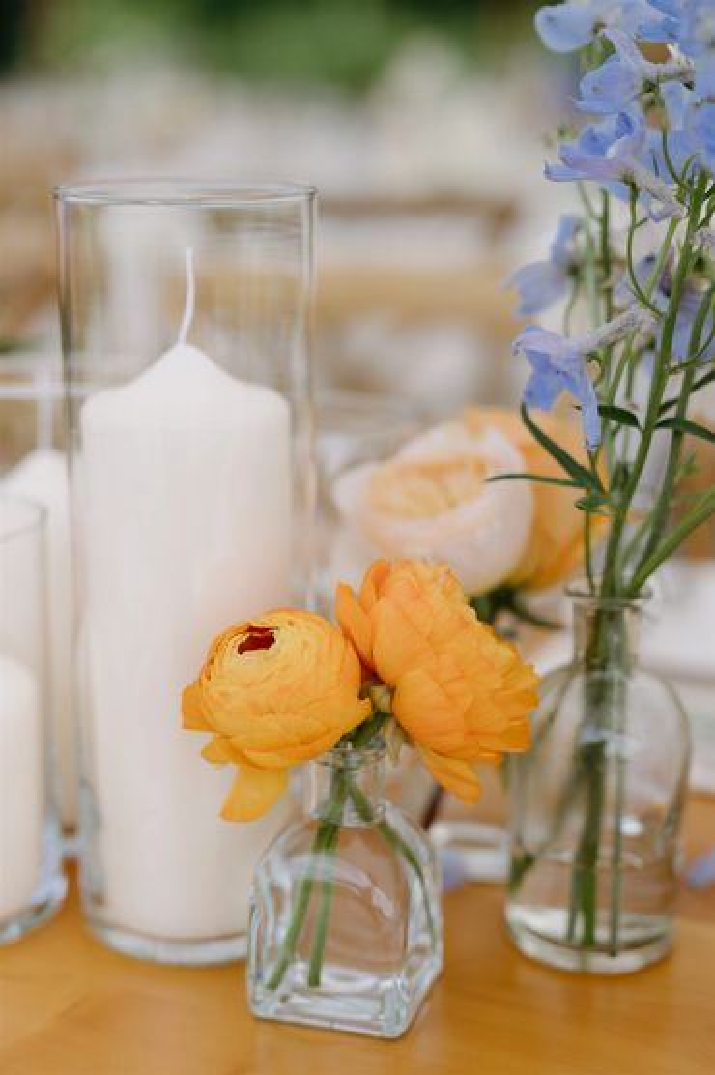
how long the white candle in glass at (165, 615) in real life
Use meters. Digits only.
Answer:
0.221
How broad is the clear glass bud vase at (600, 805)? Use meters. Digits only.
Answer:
0.060
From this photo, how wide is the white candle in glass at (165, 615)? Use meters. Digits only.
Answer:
0.069
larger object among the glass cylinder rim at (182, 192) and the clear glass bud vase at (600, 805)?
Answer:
clear glass bud vase
